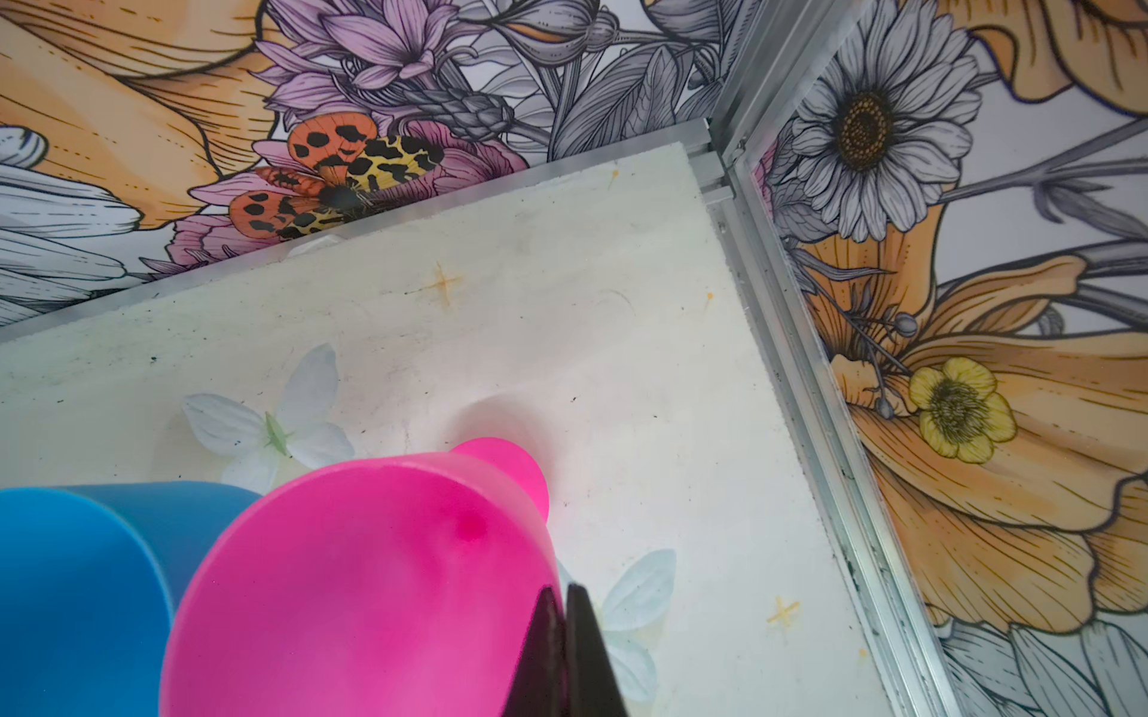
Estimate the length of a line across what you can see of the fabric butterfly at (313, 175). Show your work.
Physical size ≈ 13.0 cm
Opposite edges: (230, 203), (422, 140)
Size in the image = √((422 - 230)² + (203 - 140)²) = 202 px
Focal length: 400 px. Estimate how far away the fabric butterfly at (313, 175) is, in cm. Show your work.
Depth = focal length · physical size / size in the image = 400 · 13.0 / 202 = 25.7 cm
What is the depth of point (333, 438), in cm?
26.8
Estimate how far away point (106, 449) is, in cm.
26.6
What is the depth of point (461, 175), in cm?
30.6
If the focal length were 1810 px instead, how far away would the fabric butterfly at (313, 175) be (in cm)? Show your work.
Depth = focal length · physical size / size in the image = 1810 · 13.0 / 202 = 116.5 cm
